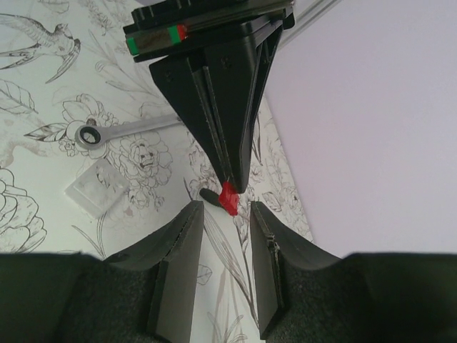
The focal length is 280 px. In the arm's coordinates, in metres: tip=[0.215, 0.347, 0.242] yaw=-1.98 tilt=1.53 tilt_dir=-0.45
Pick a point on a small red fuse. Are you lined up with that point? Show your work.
Small red fuse: pixel (228, 198)
Spot straight below the gripper: (220, 207)
Gap right in the picture ≈ 0.005 m
Gap up in the picture ≈ 0.006 m
Picture right, in the arm's axes = (cos(yaw), sin(yaw)) = (cos(-1.98), sin(-1.98)) = (-0.398, -0.917)
Picture up, in the arm's axes = (-sin(yaw), cos(yaw)) = (0.917, -0.398)
Move = gap right * picture right + gap up * picture up = 0.005 * (-0.398, -0.917) + 0.006 * (0.917, -0.398) = (0.004, -0.007) m
Target = tip + move = (0.215, 0.347) + (0.004, -0.007) = (0.219, 0.340) m
Length of the move = sqrt(0.004^2 + (-0.007)^2) = 0.008 m
Lined up (within 0.02 m)? 0.008 < 0.02, so yes
